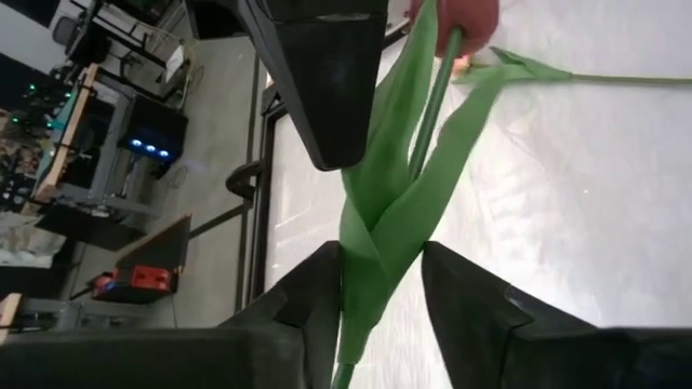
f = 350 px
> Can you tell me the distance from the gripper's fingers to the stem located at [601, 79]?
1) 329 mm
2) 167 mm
1
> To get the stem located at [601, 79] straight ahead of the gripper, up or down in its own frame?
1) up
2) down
1
